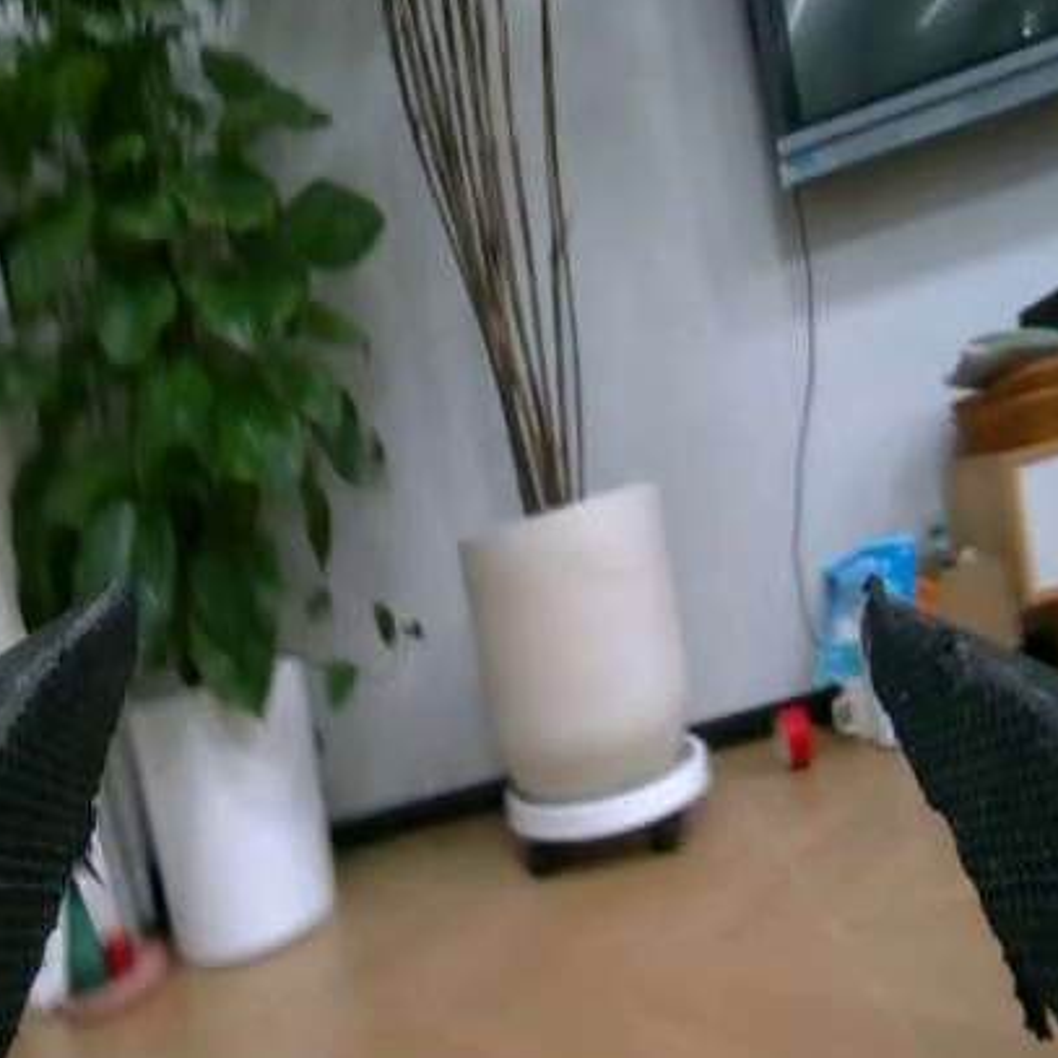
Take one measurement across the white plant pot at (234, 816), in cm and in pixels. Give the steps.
Physical span ≈ 35.0 cm
Edge pixels: (151, 835), (321, 797)
Apparent span = √((321 − 151)² + (835 − 797)²) = 174 px
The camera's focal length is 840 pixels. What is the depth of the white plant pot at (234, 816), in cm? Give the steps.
Distance from the camera = focal length × physical span / apparent span = 840 × 35.0 / 174 = 169.0 cm
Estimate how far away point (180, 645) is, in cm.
169.1
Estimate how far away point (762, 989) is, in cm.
107.2
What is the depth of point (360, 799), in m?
2.169
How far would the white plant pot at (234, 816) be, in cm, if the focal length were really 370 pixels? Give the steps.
Distance from the camera = focal length × physical span / apparent span = 370 × 35.0 / 174 = 74.4 cm
